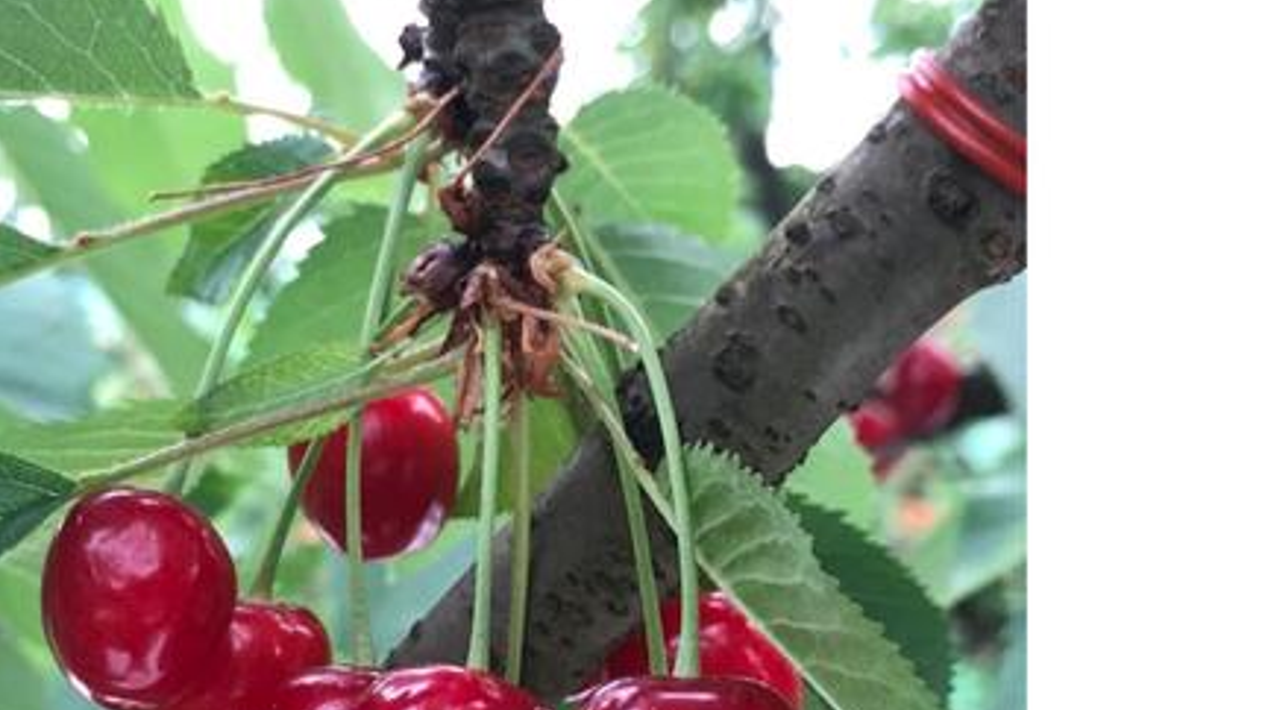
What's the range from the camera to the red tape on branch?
0.327 meters
